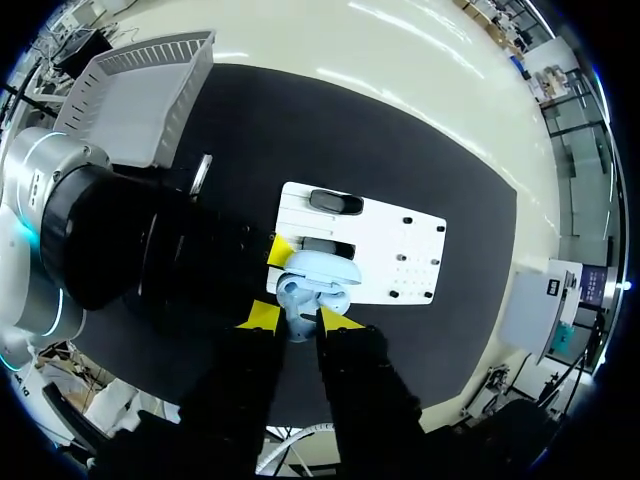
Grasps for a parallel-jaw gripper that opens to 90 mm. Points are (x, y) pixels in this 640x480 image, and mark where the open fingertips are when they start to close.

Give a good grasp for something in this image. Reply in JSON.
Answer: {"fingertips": [[328, 221], [334, 187]]}

